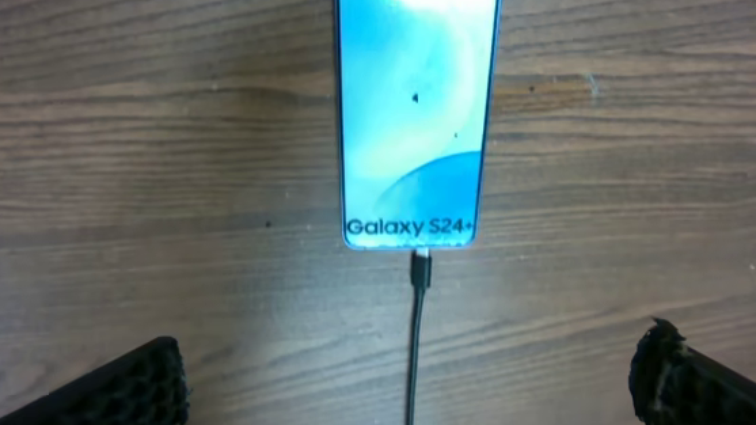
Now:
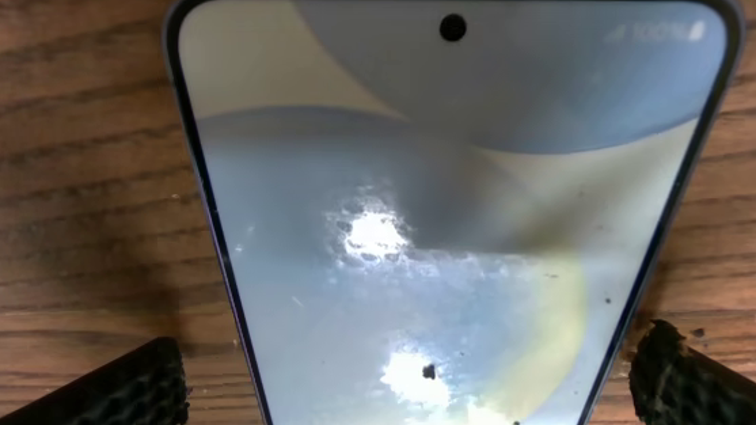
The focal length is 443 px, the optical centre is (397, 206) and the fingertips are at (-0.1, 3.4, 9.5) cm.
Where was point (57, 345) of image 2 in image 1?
[247, 97]
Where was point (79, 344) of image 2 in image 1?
[257, 96]
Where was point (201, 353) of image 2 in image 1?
[312, 103]
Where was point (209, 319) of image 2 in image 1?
[322, 80]
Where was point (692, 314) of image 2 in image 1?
[526, 77]
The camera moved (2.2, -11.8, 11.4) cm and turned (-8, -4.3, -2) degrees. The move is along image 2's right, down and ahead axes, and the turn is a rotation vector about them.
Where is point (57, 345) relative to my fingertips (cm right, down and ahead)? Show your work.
Match in image 1: (247, 97)
Lens distortion: small
Without the rotation = (247, 97) rotated by (8, 4.3, 2) degrees = (282, 27)
Disparity in y = 27 - 345 = -318 px
Pixels from centre = 27 - 206 = -179 px
Depth = (focal length * move down - pixels from centre * move ahead) / disparity = (443 * (-11.8) - (-179) * 11.4) / (-318) = (-5227.4 - (-2040.6)) / (-318) = -3186.8 / (-318) = 10.0 cm
Right of the camera = (x - centre x) * depth / focal length = (57 - 397) * 10.0 / 443 = -7.7 cm
Down from the camera = (y - centre y) * depth / focal length = (345 - 206) * 10.0 / 443 = 3.1 cm
Offset = (right, down, depth) - fingertips = (-7.7, 3.1, 10.0) - (-0.1, 3.4, 9.5) = (-7.6, -0.3, 0.5) cm
Between the fingers? no
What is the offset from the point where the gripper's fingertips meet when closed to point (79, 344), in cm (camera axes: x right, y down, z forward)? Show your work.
Match in image 1: (257, 96)
Lens distortion: small
Without the rotation = (257, 96) rotated by (8, 4.3, 2) degrees = (292, 26)
Disparity in y = 26 - 344 = -318 px
Pixels from centre = 26 - 206 = -180 px
Depth = (focal length * move down - pixels from centre * move ahead) / disparity = (443 * (-11.8) - (-180) * 11.4) / (-318) = (-5227.4 - (-2052)) / (-318) = -3175.4 / (-318) = 10.0 cm
Right of the camera = (x - centre x) * depth / focal length = (79 - 397) * 10.0 / 443 = -7.2 cm
Down from the camera = (y - centre y) * depth / focal length = (344 - 206) * 10.0 / 443 = 3.1 cm
Offset = (right, down, depth) - fingertips = (-7.2, 3.1, 10.0) - (-0.1, 3.4, 9.5) = (-7.1, -0.3, 0.5) cm
Between the fingers? no
